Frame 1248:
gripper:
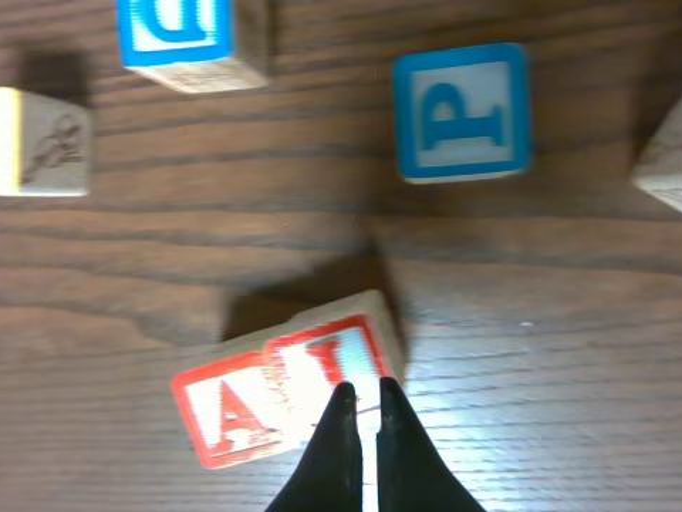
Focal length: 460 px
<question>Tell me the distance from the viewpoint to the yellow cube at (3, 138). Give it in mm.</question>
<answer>128</answer>
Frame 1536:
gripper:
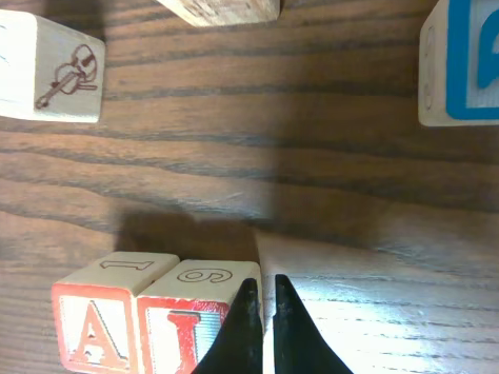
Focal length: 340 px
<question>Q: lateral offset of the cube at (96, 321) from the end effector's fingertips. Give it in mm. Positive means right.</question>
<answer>-48</answer>
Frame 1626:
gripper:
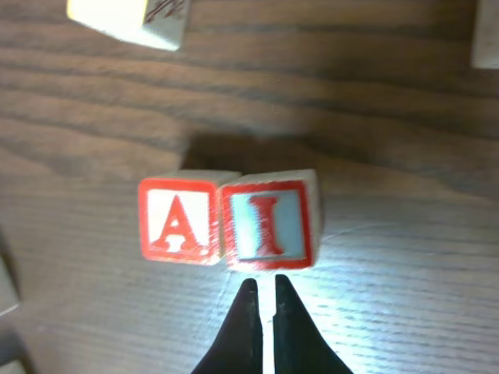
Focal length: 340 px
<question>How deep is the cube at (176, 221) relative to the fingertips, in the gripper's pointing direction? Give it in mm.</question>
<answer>30</answer>
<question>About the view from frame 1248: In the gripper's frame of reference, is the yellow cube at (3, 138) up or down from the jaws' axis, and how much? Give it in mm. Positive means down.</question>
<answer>-47</answer>
